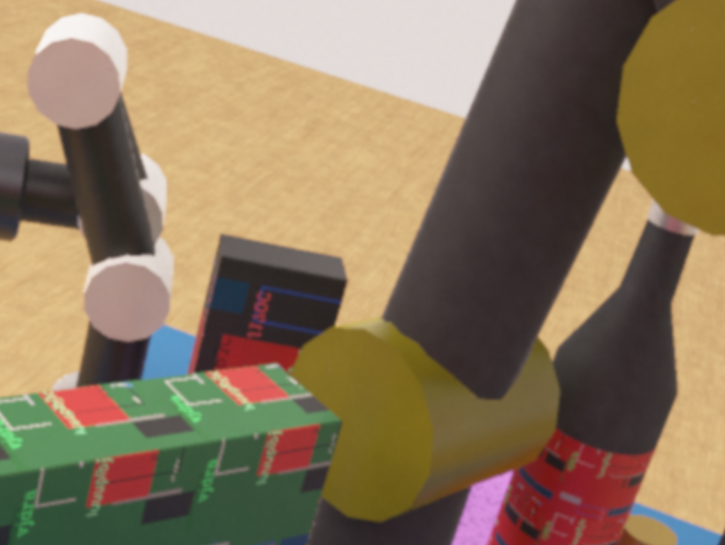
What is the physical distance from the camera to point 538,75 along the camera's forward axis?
63.0cm

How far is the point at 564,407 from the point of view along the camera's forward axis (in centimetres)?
79.8

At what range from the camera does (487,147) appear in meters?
0.654

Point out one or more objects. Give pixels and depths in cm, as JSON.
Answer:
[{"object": "bottle", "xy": [587, 455], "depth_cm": 79.6}]

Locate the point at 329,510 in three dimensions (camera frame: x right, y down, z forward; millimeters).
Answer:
(-19, 136, 760)

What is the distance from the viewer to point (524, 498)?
82.7 cm

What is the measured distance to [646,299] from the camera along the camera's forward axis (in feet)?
2.562

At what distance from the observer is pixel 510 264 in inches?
26.25

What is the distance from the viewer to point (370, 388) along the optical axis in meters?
0.701

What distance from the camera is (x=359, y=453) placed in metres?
0.711
